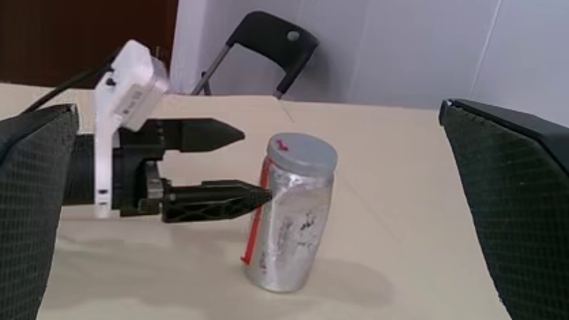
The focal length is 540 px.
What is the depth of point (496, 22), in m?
0.890
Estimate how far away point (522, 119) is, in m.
0.083
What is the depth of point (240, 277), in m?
0.395
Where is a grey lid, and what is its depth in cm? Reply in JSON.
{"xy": [302, 154], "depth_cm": 36.8}
